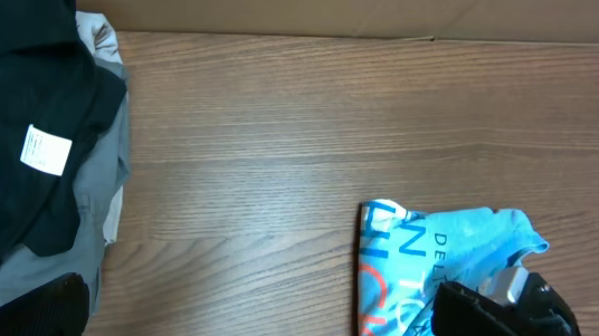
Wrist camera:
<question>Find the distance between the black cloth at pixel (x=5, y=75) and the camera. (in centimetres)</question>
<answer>Depth: 25.3 centimetres.</answer>
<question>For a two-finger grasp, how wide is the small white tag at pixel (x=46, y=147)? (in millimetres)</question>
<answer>I'd estimate 29 millimetres.</answer>
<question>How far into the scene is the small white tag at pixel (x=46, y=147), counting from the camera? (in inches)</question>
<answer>It's about 9.7 inches away.</answer>
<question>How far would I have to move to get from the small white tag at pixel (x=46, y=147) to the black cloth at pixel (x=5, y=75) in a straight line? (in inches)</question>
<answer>2.4 inches or so.</answer>
